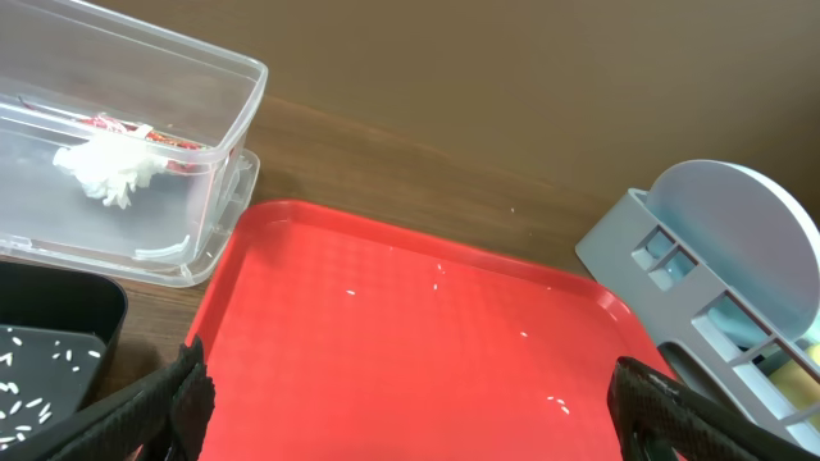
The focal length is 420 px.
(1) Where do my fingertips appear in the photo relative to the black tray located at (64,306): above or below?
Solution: The fingertips appear below the black tray located at (64,306) in the photo.
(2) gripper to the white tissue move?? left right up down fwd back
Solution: 170 mm to the left, 3 mm up and 156 mm forward in the gripper frame.
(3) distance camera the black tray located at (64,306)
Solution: Maybe 227 mm.
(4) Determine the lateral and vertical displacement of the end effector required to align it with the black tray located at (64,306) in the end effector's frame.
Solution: To center the black tray located at (64,306) on the tool axis, the gripper moves 191 mm to the left and 65 mm down.
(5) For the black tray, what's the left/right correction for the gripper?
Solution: Roughly 191 mm to the left for the black tray.
